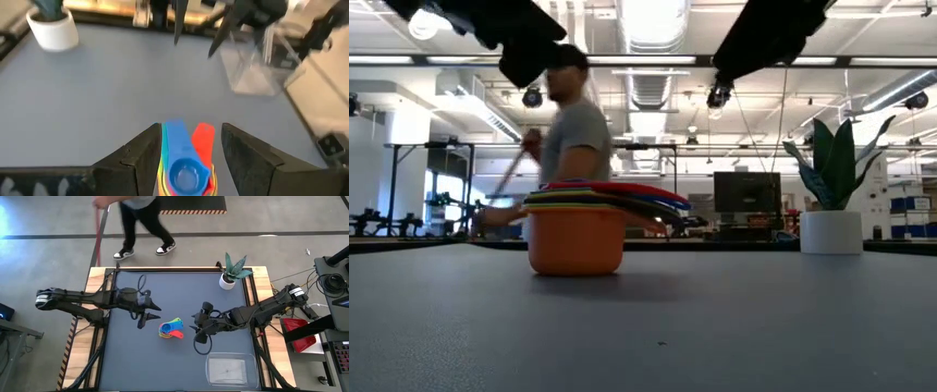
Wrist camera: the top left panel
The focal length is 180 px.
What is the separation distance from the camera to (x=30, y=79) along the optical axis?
383mm

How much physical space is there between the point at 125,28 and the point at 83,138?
0.40 m

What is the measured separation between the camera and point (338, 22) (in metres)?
0.59

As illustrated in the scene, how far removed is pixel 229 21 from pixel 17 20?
0.59 m

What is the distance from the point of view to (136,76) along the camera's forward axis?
438 mm

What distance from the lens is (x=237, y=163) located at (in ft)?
0.27

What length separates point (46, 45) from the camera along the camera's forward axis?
1.451 ft

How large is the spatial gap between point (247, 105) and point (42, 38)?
1.732 feet

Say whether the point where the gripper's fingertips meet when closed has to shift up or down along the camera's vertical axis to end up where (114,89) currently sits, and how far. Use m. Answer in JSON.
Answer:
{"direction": "up", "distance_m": 0.043}

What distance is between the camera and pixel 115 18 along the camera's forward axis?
22.97 inches

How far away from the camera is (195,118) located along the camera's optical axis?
0.38 meters

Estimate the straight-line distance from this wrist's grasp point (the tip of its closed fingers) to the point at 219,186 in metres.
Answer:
0.24

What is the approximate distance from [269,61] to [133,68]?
431 mm

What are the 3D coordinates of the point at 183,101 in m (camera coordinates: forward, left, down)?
(0.409, -0.016, 0.004)

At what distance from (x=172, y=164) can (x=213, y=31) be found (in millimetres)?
520

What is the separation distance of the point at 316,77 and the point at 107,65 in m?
0.64

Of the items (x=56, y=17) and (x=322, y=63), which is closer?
(x=56, y=17)

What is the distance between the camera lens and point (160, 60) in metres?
0.49

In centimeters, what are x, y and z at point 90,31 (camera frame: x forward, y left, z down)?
(53.1, 25.9, -20.6)

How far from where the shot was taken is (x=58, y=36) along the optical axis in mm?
431

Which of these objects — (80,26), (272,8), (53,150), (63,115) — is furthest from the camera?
(80,26)

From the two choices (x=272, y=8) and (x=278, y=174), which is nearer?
(x=278, y=174)

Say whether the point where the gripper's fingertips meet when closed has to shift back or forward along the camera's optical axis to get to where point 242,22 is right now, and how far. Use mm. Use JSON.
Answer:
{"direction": "forward", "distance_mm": 138}

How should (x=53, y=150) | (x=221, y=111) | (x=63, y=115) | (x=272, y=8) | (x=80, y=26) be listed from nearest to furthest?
1. (x=272, y=8)
2. (x=53, y=150)
3. (x=63, y=115)
4. (x=221, y=111)
5. (x=80, y=26)

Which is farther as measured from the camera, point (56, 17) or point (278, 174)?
point (56, 17)

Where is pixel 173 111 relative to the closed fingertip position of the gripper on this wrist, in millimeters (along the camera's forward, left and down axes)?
(276, 15, 7)

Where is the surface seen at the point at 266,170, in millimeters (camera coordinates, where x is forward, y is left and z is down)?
(62, -32, 25)
